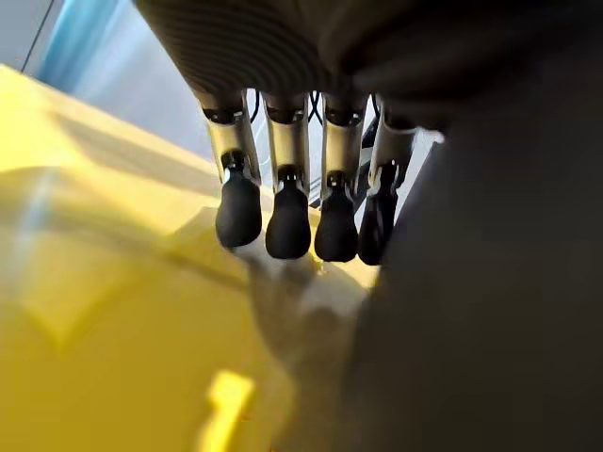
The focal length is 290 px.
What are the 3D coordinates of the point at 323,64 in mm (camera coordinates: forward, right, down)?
(68, 4, -41)

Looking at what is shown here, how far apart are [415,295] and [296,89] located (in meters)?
0.06

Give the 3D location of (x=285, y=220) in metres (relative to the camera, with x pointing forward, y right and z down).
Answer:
(0.107, -0.008, -0.008)

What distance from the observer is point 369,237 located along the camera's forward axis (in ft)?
0.36

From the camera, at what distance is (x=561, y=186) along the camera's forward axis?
0.149 ft

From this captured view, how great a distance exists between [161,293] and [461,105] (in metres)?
0.08

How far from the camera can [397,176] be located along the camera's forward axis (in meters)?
0.11

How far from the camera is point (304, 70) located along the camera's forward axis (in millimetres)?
71

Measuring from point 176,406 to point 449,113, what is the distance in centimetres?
8.2

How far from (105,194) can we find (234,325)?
0.06 m

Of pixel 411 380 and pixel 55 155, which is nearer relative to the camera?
pixel 411 380

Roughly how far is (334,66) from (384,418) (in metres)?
0.09

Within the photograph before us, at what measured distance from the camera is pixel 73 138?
120 millimetres

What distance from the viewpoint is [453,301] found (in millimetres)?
61

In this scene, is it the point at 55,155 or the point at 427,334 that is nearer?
the point at 427,334

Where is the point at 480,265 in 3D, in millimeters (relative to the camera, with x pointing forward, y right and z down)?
(55, 32, 4)

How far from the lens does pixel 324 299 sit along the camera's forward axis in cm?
11.8

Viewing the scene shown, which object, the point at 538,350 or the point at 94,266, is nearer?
the point at 538,350

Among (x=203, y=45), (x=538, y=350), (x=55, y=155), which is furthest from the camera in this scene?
(x=55, y=155)

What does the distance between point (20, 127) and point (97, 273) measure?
98mm

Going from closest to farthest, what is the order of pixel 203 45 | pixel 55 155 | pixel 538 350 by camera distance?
pixel 538 350 → pixel 203 45 → pixel 55 155

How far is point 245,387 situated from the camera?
64mm

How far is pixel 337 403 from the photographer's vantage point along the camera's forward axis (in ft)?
0.26
